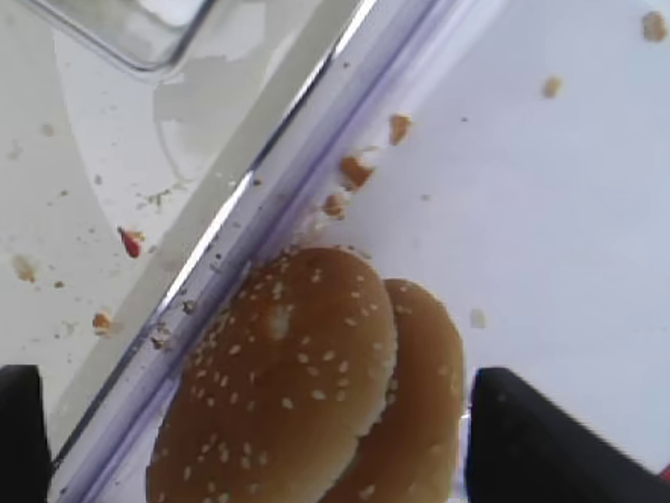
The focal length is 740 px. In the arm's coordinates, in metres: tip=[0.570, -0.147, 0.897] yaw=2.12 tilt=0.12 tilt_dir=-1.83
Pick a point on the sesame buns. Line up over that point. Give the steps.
Sesame buns: at (307, 412)
Where the gripper would land: (280, 258)
Offset right in the picture ~ 0.008 m
Offset up in the picture ~ -0.019 m
Picture right, in the arm's axes = (cos(yaw), sin(yaw)) = (cos(2.12), sin(2.12)) = (-0.522, 0.853)
Picture up, in the arm's axes = (-sin(yaw), cos(yaw)) = (-0.853, -0.522)
Move = offset right * picture right + offset up * picture up = 0.008 * (-0.522, 0.853) + (-0.019) * (-0.853, -0.522) = (0.012, 0.017) m
Target = tip + move = (0.570, -0.147) + (0.012, 0.017) = (0.582, -0.130) m
Length of the move = sqrt(0.012**2 + 0.017**2) = 0.021 m
Lined up to begin with (within 0.02 m)? 0.021 >= 0.02, so no
